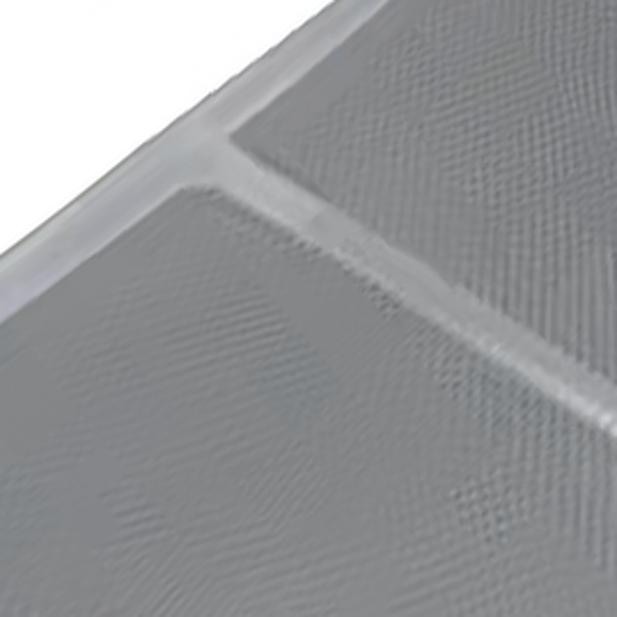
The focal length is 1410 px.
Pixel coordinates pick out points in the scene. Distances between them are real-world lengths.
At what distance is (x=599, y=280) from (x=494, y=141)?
0.309ft

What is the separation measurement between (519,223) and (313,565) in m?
0.213

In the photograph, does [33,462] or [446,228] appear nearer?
[33,462]

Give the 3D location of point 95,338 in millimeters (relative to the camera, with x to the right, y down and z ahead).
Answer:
(-92, 13, 628)

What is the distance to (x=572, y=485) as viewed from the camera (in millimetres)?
656

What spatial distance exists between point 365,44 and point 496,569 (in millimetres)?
286

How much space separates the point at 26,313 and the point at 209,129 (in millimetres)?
145

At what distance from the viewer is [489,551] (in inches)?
26.16

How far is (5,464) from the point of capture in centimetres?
61.1

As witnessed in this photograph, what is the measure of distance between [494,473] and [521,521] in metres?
0.027

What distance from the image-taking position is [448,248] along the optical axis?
2.404 ft

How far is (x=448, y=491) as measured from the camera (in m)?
0.657

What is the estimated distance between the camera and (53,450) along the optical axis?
24.32 inches

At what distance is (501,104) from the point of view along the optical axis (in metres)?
0.748

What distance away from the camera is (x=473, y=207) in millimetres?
739

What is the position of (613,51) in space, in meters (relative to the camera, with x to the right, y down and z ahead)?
(0.166, -0.140, 0.750)

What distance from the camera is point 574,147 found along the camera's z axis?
0.749 m

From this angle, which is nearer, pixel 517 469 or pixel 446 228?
pixel 517 469

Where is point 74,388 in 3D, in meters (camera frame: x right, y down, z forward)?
(-0.099, 0.034, 0.621)

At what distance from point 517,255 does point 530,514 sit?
5.78 inches
